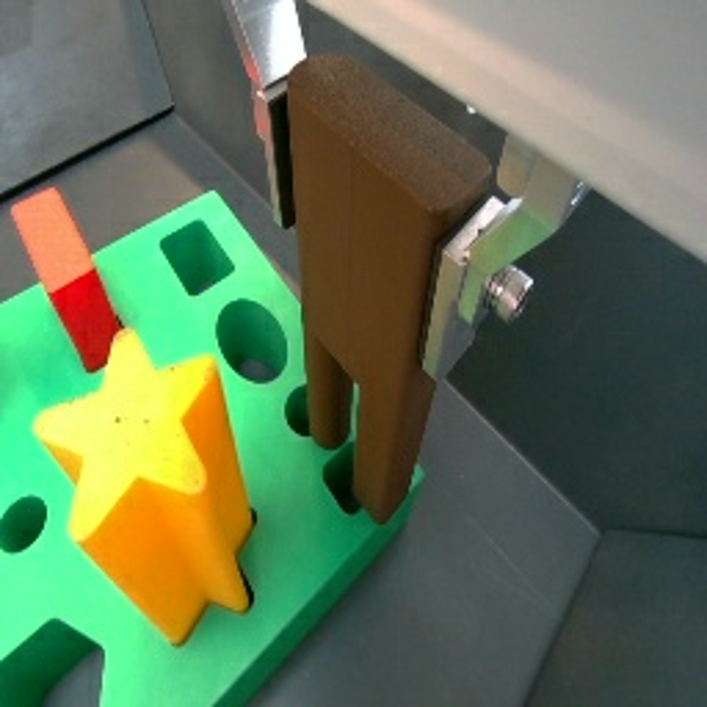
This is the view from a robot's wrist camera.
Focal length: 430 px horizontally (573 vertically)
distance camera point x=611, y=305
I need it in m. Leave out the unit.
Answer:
0.236
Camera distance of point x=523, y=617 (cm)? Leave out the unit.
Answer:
25.1
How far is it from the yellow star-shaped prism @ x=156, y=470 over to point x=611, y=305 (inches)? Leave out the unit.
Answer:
9.3
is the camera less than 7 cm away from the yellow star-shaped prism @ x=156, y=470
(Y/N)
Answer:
N
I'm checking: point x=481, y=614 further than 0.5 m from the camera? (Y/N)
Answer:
N
